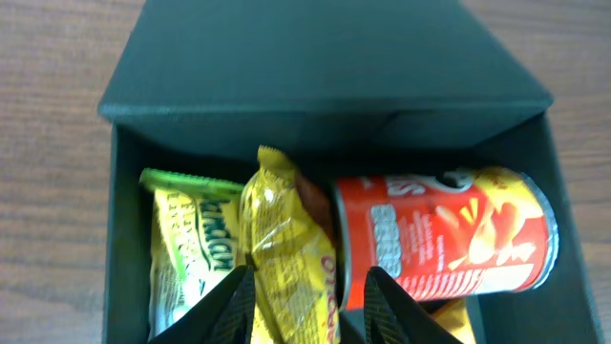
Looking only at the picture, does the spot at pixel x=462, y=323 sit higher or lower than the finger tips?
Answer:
lower
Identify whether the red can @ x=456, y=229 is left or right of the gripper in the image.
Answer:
right
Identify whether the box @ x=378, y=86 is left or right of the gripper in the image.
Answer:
right
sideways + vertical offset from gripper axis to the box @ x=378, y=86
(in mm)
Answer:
right by 32, up by 45
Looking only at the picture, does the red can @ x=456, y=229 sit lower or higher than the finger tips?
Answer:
higher
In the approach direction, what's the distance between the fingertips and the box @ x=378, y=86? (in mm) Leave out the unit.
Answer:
72
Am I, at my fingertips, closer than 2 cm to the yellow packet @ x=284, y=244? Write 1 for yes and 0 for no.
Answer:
0
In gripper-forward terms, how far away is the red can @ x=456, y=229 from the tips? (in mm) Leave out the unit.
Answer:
41
